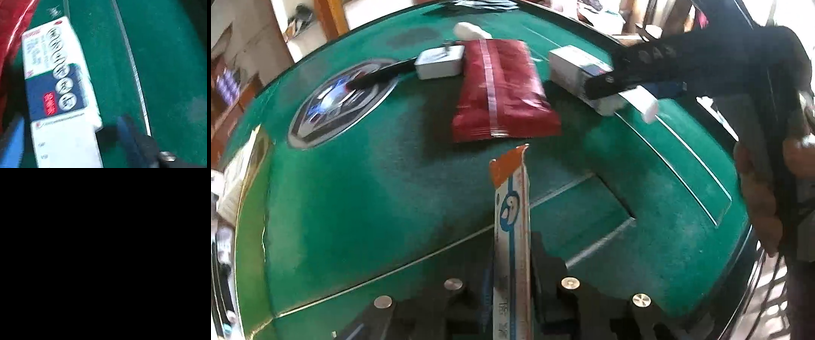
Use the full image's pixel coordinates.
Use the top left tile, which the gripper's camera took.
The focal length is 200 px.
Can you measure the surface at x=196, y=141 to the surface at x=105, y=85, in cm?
Approximately 7.8 centimeters
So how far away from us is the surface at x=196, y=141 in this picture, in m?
Approximately 0.121 meters
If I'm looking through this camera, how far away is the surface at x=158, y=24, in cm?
Approximately 15.8 centimeters
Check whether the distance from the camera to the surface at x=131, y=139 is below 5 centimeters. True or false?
False
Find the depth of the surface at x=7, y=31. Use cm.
Approximately 14.8 centimeters
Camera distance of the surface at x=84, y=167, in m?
Approximately 0.094 meters
